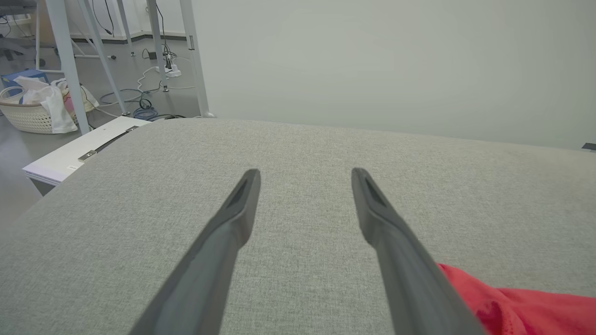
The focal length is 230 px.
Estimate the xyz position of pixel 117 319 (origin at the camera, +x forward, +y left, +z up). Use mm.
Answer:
(168, 136, -115)

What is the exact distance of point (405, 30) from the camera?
20.06 inches

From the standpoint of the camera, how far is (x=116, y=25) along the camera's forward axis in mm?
2235

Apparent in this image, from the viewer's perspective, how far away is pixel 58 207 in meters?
0.253

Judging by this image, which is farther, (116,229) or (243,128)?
(243,128)

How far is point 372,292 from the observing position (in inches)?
7.66

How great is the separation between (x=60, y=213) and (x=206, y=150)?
177 mm

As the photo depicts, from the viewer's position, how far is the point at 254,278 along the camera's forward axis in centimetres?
19.8

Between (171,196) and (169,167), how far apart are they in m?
0.061

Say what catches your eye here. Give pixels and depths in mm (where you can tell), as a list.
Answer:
- garment [515, 301]: 180 mm
- laundry basket [26, 111]

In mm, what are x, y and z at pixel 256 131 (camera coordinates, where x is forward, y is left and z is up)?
(400, 72, 64)

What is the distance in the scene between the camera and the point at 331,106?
2.113ft

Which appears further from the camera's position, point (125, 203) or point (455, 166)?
point (455, 166)

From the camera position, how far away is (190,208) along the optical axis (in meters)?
0.252

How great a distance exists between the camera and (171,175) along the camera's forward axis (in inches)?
11.59

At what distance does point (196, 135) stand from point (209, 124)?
49 millimetres

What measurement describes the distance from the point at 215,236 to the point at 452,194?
310 millimetres

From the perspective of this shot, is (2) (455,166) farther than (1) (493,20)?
No
